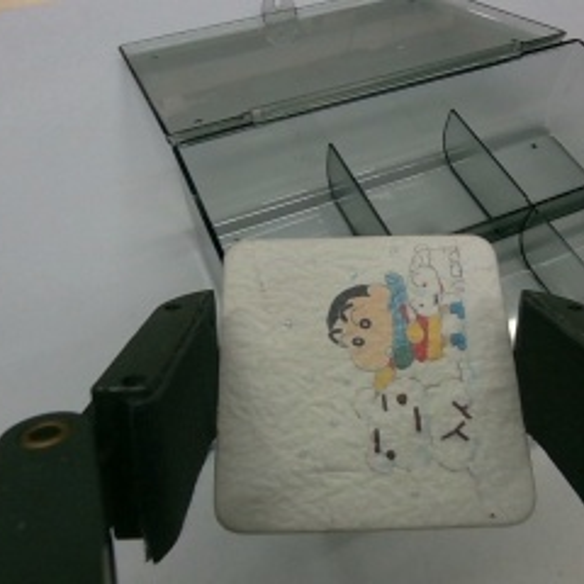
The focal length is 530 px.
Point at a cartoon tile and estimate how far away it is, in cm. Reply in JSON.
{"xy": [371, 429], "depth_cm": 9.1}
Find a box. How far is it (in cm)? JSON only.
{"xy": [375, 115], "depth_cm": 22.3}
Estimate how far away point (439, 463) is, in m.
0.089
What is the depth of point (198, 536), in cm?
16.2
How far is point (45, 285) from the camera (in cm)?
20.3
